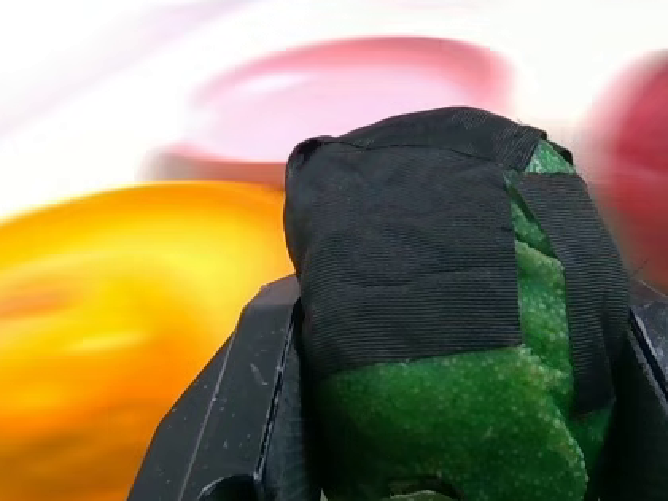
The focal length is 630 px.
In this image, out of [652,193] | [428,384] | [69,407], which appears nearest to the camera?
[428,384]

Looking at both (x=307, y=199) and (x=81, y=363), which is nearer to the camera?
(x=307, y=199)

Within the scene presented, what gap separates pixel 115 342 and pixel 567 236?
0.371 ft

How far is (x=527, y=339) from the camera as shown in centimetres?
6.6

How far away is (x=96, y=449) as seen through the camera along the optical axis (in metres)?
0.150

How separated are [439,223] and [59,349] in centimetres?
10.7

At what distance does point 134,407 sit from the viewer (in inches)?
5.98

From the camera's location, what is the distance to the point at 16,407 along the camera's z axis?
142 mm

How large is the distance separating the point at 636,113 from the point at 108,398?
0.536 feet

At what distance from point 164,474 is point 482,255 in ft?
0.131

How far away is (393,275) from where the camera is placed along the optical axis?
0.071m

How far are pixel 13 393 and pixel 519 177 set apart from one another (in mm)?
120

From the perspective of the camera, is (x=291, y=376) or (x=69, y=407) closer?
(x=291, y=376)

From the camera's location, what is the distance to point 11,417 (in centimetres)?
14.2

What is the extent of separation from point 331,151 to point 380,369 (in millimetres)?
37

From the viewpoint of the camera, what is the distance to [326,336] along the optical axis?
0.071 meters

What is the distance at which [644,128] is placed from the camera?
0.176 meters

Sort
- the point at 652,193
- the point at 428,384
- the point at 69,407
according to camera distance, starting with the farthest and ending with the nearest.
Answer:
1. the point at 652,193
2. the point at 69,407
3. the point at 428,384

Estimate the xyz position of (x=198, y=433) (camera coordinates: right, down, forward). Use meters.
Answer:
(-0.014, 0.019, 0.066)

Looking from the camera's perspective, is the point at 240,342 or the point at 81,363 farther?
the point at 81,363

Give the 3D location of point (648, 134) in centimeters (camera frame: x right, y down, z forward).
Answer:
(9.2, -3.4, 17.5)

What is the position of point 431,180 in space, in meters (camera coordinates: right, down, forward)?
(0.012, -0.009, 0.079)

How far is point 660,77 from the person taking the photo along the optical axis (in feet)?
0.589
